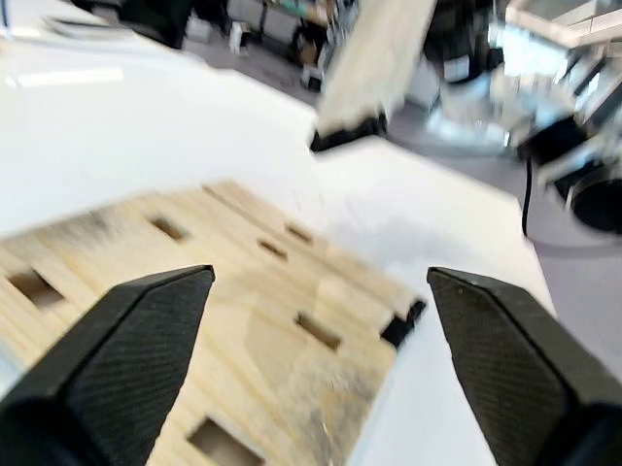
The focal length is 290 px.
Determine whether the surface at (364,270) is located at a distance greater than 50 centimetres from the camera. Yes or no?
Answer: no
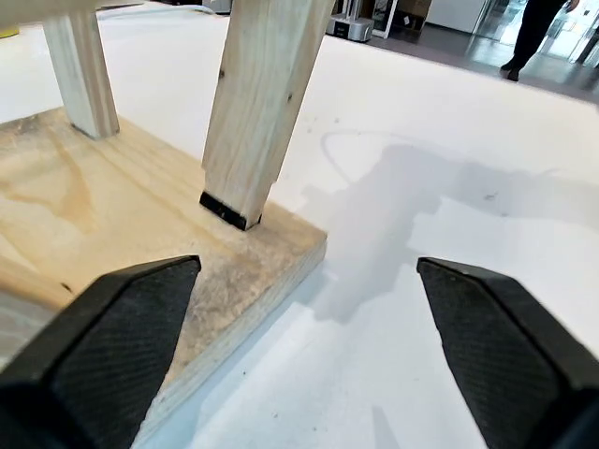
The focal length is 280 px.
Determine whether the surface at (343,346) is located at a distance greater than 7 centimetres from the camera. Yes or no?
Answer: yes
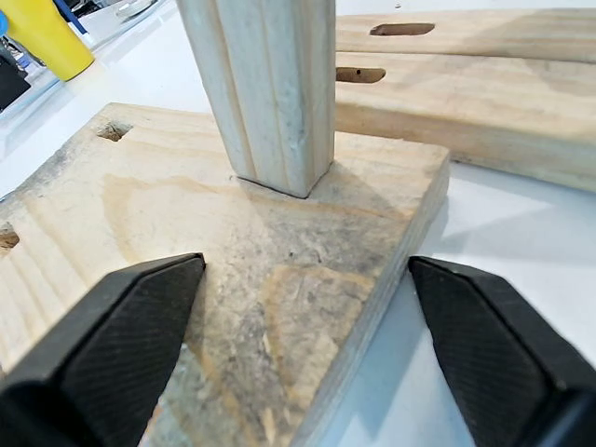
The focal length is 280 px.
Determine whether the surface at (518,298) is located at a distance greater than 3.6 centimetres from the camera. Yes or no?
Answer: yes
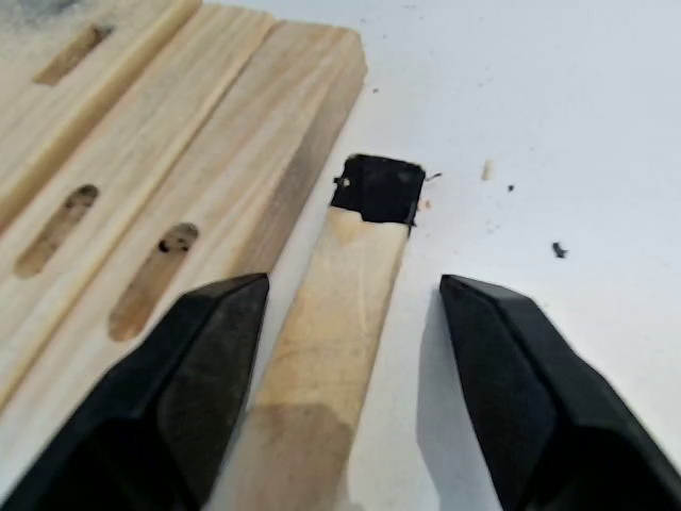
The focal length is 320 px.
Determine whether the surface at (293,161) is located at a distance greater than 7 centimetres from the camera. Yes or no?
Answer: yes
